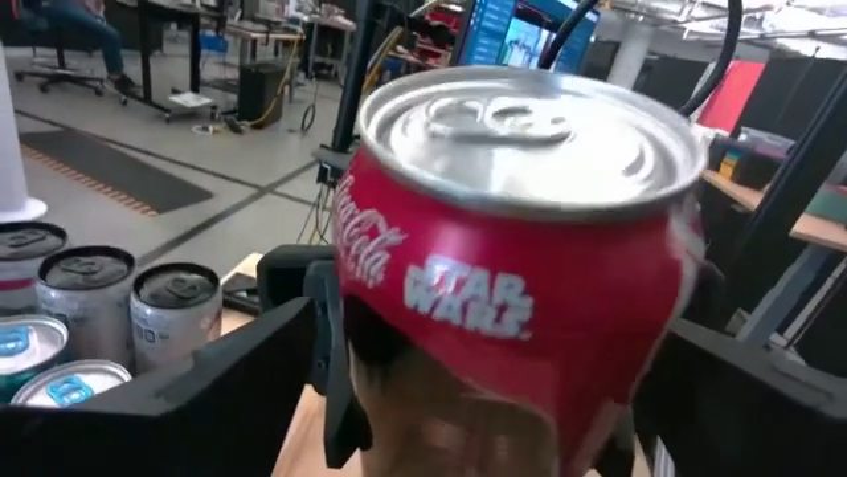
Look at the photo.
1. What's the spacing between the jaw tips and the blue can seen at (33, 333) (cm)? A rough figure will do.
~29 centimetres
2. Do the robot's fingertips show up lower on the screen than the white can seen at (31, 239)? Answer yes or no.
Yes
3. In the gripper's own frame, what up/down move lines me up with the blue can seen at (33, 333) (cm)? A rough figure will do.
9 centimetres down
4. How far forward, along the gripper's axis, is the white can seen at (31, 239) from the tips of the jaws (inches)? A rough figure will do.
~7 inches
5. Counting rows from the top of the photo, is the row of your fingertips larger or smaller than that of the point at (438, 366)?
Smaller
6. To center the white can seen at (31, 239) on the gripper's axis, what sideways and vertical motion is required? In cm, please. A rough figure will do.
29 centimetres left, 5 centimetres down
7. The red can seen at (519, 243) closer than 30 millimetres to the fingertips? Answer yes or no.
No
